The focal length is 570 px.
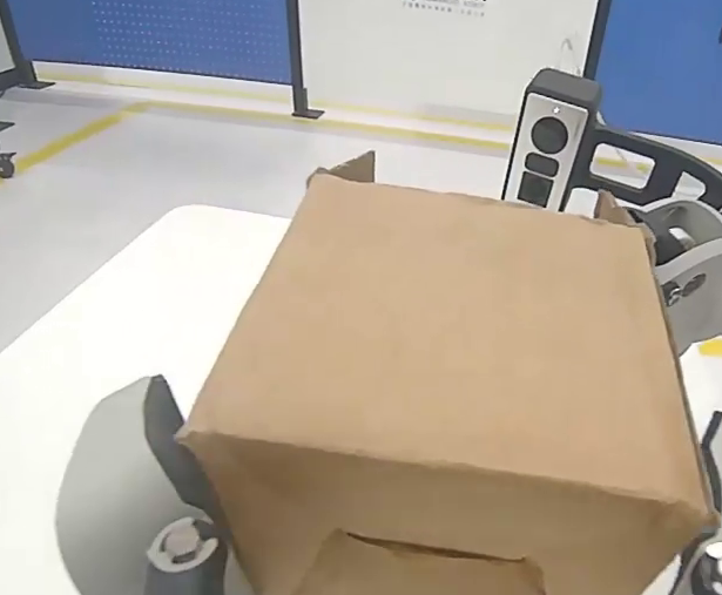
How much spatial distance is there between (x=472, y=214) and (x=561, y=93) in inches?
6.92

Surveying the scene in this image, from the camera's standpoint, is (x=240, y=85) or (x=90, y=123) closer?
(x=90, y=123)

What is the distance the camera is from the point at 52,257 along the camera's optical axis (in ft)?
6.293

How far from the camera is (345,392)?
0.292ft

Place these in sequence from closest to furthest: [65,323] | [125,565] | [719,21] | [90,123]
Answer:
[125,565] < [65,323] < [719,21] < [90,123]

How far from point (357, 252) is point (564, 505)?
6.2 cm

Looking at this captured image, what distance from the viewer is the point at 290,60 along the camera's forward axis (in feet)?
10.328

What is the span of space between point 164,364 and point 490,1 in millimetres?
2790

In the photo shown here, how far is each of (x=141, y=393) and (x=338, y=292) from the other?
0.040m

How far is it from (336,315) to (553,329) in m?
0.039

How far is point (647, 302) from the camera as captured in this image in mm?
105

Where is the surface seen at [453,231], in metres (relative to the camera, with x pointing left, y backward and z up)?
(-0.019, -0.120, 0.014)

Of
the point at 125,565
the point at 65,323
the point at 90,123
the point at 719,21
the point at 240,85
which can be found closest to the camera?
the point at 125,565

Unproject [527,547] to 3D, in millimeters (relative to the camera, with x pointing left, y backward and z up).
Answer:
(-28, -89, -43)

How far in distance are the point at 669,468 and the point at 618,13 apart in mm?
3114

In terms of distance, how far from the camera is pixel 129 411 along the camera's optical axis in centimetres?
10.5

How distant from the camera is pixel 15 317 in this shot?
5.361ft

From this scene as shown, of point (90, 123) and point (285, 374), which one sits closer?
point (285, 374)

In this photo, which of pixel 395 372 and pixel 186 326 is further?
pixel 186 326

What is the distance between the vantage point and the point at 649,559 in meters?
0.081

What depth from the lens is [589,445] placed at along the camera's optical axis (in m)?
0.079

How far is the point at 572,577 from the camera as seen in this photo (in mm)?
92

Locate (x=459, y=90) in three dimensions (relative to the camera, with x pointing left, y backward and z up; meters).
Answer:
(-0.506, -3.023, 1.041)
